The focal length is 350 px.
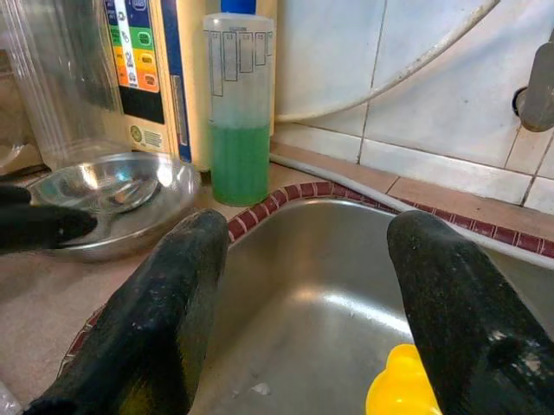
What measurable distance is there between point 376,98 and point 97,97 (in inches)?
12.42

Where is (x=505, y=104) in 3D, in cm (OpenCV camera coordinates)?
(23.7, -10.2, 35.1)

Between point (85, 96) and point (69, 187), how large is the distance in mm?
98

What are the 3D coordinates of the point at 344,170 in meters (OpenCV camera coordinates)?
(0.090, -0.043, 0.445)

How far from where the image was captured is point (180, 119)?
1.157ft

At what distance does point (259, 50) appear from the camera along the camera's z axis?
11.35 inches

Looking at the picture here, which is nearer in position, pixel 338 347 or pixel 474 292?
pixel 474 292

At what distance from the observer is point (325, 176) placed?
1.366 ft

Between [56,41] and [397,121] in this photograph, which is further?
[397,121]

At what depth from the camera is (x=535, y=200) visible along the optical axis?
1.213 feet

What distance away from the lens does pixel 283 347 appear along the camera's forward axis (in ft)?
1.29

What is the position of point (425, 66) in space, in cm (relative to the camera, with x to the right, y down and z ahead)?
(16.4, -15.0, 37.5)

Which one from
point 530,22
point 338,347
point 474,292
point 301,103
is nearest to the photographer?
point 474,292

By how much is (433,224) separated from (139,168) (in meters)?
0.33

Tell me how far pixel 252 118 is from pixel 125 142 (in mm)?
175

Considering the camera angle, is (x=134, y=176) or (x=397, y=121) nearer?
(x=134, y=176)

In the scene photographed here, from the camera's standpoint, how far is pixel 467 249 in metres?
0.07

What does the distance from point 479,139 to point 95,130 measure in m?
0.42

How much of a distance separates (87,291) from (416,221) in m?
0.24

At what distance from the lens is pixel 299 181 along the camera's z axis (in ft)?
1.37

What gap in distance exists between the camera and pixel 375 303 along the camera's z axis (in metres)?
0.42

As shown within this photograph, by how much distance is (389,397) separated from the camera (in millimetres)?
313

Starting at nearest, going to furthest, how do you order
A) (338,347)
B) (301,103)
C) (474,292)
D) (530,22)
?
(474,292) → (530,22) → (338,347) → (301,103)
